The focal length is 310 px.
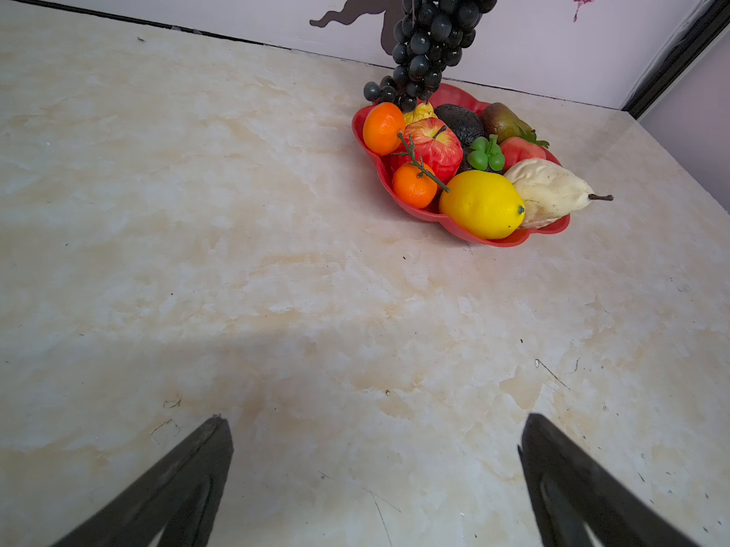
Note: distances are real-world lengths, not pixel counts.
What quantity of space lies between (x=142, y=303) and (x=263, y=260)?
0.09m

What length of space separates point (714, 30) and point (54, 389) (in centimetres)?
104.6

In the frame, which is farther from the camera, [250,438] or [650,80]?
[650,80]

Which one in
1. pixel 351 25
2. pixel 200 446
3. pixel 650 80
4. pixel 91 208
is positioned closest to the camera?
pixel 200 446

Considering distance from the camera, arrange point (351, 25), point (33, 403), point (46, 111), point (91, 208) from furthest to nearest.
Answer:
point (351, 25) → point (46, 111) → point (91, 208) → point (33, 403)

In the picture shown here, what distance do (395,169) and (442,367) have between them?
6.99 inches

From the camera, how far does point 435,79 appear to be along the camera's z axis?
312 mm

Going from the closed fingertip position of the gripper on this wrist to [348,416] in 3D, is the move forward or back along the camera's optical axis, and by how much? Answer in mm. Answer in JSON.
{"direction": "forward", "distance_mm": 120}

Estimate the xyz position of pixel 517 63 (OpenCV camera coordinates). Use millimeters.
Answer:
(298, -385, 577)

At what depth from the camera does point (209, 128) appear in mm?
329

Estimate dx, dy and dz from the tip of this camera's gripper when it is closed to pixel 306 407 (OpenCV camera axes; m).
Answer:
(-0.042, 0.038, 0.117)

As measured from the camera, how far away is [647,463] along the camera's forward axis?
0.25 meters

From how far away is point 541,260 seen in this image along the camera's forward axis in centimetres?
34.3

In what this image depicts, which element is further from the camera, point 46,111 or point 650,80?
point 650,80

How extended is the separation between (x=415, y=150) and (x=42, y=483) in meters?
0.33

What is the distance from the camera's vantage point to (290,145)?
0.34m

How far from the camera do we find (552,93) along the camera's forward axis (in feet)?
2.10

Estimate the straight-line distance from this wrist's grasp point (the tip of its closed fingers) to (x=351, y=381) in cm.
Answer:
13.5

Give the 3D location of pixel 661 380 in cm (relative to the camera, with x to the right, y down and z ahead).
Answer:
(28.7, 9.7, 29.4)

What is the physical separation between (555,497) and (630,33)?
0.85 metres

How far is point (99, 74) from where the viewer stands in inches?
13.11

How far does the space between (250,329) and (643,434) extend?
336 mm

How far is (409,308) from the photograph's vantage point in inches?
10.70

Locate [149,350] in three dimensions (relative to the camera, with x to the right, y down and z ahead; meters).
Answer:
(-0.144, 0.048, 0.210)

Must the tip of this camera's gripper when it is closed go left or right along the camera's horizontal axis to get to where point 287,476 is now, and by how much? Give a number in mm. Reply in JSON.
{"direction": "left", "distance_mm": 49}

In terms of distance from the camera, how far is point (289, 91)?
1.303ft
